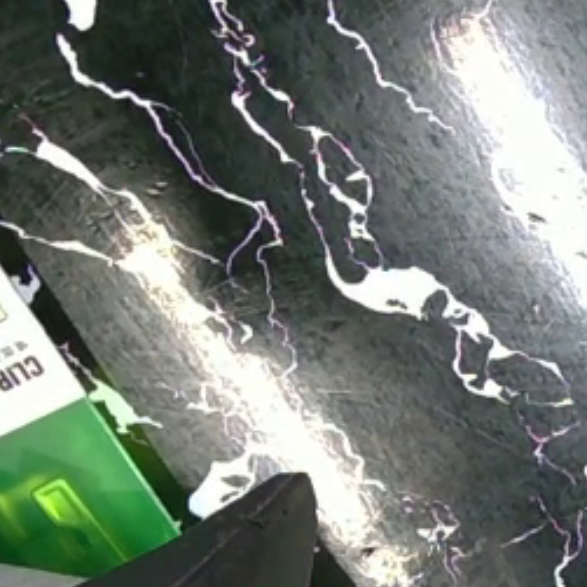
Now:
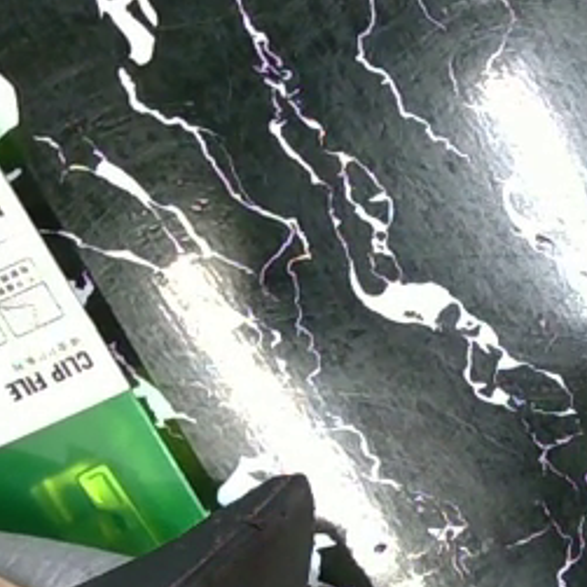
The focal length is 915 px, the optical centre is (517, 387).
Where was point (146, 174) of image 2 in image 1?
[93, 155]
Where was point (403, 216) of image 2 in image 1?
[383, 196]
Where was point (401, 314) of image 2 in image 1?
[383, 303]
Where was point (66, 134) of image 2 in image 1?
[0, 111]
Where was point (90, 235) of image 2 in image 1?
[33, 224]
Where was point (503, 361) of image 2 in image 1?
[495, 350]
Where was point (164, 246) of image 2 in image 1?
[118, 235]
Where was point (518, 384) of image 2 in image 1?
[510, 375]
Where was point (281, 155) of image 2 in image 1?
[246, 131]
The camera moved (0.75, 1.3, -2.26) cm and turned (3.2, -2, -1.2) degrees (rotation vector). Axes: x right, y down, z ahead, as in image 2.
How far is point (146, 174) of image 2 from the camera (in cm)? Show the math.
Same point in image 1: (93, 155)
Lens distortion: small
With the camera's turn undone = (93, 155) rotated by (-3.2, 2, 1.2) degrees = (140, 204)
Disparity in y = 204 - 174 = 30 px
Pixels from centre = 204 - 387 = -183 px
Depth = (focal length * move down - pixels from centre * move ahead) / disparity = (915 * 1.3 - (-183) * (-2.26)) / 30 = (1189.5 - 413.58) / 30 = 775.92 / 30 = 25.9 cm
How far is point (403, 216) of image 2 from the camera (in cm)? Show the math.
Same point in image 1: (383, 196)
Lens distortion: small
With the camera's turn undone = (383, 196) rotated by (-3.2, 2, 1.2) degrees = (420, 247)
Disparity in y = 247 - 216 = 31 px
Pixels from centre = 247 - 387 = -140 px
Depth = (focal length * move down - pixels from centre * move ahead) / disparity = (915 * 1.3 - (-140) * (-2.26)) / 31 = (1189.5 - 316.4) / 31 = 873.1 / 31 = 28.2 cm
